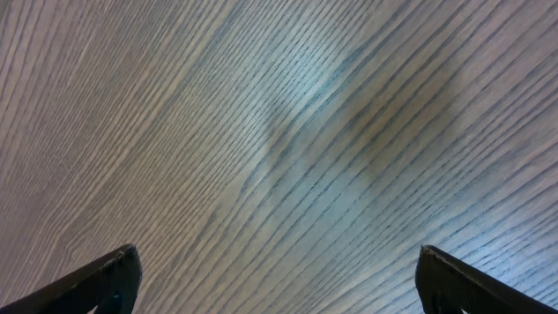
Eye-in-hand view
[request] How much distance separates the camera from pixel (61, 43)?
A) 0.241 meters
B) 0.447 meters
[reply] A
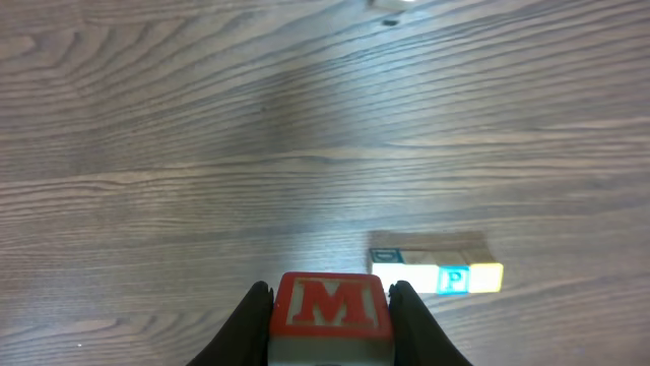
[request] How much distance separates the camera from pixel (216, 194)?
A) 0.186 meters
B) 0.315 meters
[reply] B
